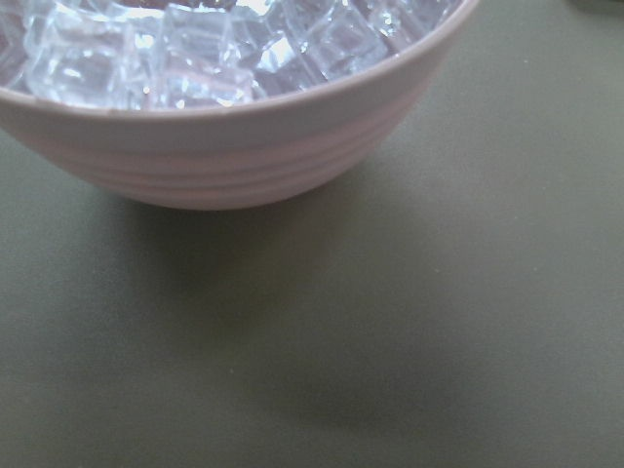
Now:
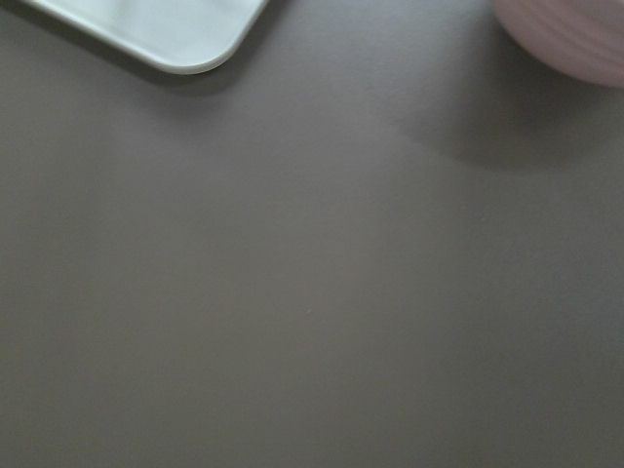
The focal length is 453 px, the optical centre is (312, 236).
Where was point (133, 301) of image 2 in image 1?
out of view
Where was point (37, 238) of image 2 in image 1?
out of view
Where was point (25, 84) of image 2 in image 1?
out of view
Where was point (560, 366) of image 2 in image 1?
out of view
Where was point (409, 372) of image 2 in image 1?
out of view
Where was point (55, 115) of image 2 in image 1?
out of view
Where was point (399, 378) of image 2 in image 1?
out of view
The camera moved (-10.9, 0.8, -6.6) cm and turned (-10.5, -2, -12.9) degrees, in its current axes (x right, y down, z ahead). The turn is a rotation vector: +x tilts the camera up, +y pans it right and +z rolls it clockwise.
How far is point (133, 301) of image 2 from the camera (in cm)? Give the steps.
Match in image 1: out of view, so can't triangulate
Depth by eye ≈ 21.9 cm
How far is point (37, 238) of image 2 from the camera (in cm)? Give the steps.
Match in image 1: out of view, so can't triangulate
Depth by eye ≈ 22.2 cm
